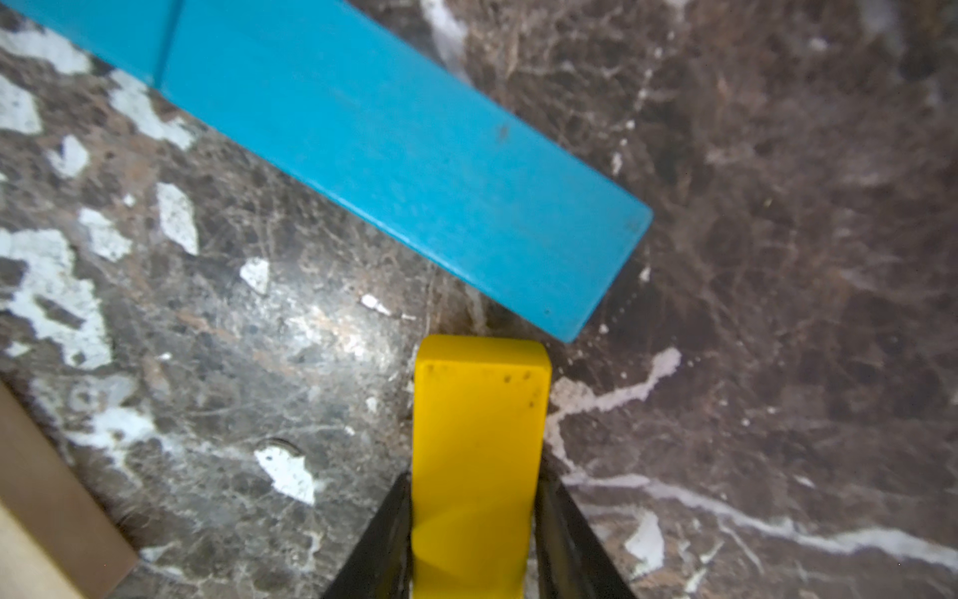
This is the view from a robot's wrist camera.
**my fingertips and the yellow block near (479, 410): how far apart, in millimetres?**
My estimate: 34mm.

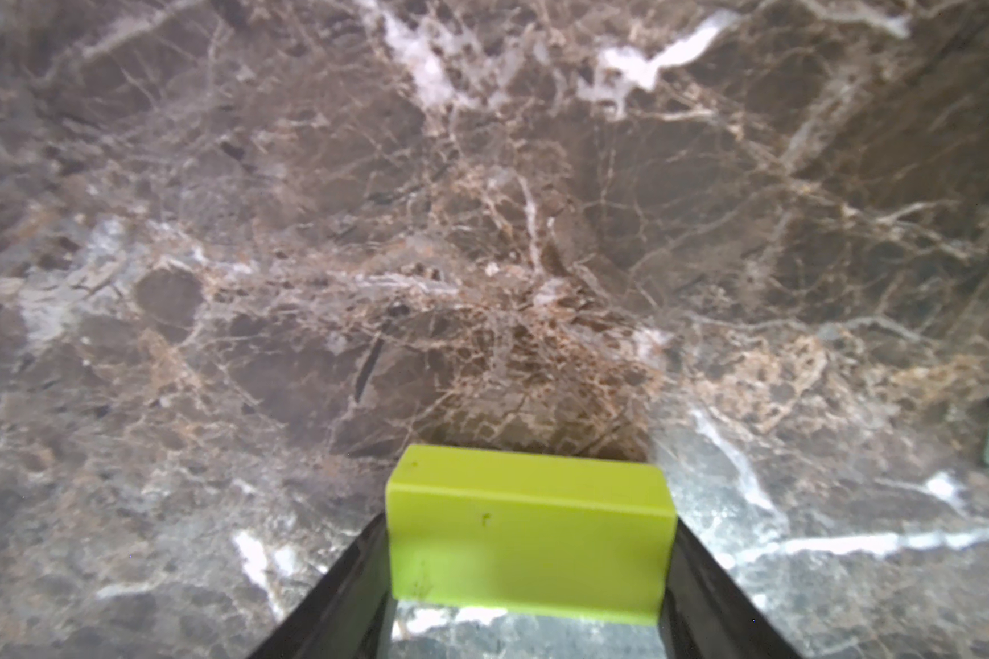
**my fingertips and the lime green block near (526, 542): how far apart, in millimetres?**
My estimate: 16mm.

